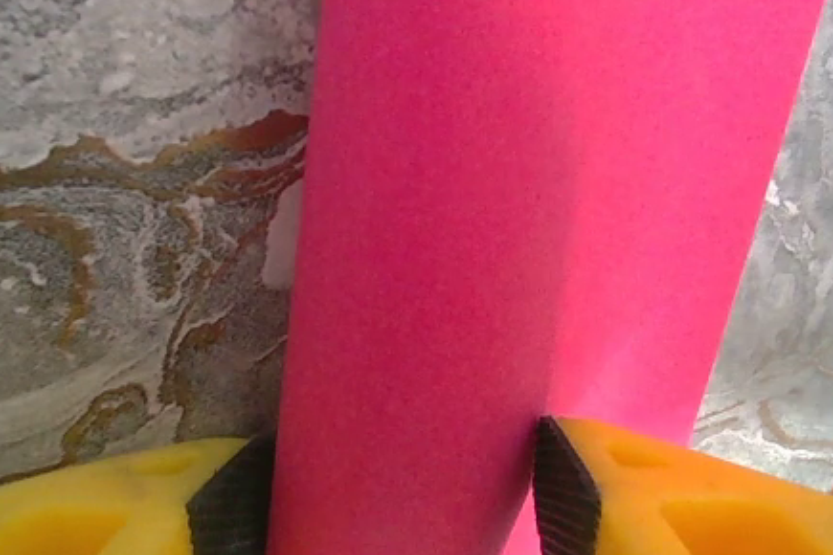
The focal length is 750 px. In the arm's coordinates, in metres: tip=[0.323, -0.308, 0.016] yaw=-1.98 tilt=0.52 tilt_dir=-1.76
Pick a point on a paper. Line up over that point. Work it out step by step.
Paper: pixel (563, 60)
Spot straight below the gripper: (391, 457)
Error right in the image ≈ 0.021 m
Error up in the image ≈ 0.048 m
Image right, in the arm's axes = (cos(yaw), sin(yaw)) = (cos(-1.98), sin(-1.98)) = (-0.398, -0.917)
Image up, in the arm's axes = (-sin(yaw), cos(yaw)) = (0.917, -0.398)
Move = error right × image right + error up × image up = 0.021 × (-0.398, -0.917) + 0.048 × (0.917, -0.398) = (0.036, -0.038) m
New position = tip + move = (0.323, -0.308) + (0.036, -0.038) = (0.359, -0.346) m
Length of the move = √(0.036² + (-0.038)²) = 0.052 m
Already lined up (within 0.02 m)? 0.052 ≥ 0.02, so no
